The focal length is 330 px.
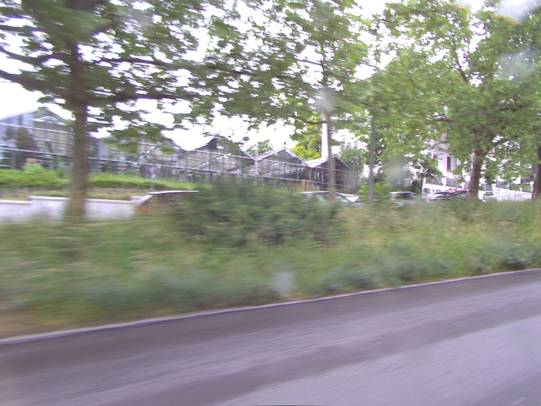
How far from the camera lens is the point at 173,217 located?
25.2 ft

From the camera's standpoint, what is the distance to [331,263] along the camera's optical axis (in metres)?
6.73

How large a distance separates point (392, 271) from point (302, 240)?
2.08m

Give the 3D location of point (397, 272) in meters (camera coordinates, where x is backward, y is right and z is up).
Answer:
(-6.85, 2.67, -1.40)

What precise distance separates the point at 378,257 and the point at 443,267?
5.58 ft

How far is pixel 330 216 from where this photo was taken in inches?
337

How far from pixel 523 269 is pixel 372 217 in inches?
166

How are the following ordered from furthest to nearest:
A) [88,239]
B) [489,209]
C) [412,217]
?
[489,209] → [412,217] → [88,239]

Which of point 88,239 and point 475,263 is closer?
point 88,239

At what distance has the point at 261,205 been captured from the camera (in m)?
7.32

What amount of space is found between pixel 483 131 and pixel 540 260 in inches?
225

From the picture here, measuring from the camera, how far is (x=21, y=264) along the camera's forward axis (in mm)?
4480

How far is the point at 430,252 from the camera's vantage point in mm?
7319

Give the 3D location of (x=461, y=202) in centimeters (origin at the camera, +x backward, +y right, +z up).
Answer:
(-1398, 830, 3)

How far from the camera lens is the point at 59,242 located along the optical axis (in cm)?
592

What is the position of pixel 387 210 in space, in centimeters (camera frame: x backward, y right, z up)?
(-1218, 436, -26)

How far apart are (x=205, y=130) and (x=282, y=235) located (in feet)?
19.8

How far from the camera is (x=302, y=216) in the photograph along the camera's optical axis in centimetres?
797

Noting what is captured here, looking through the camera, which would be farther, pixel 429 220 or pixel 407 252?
pixel 429 220

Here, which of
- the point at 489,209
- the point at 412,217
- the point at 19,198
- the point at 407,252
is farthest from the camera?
the point at 19,198

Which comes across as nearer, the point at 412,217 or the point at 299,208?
the point at 299,208

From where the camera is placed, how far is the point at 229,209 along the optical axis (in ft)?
22.7

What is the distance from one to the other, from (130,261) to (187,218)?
208 cm
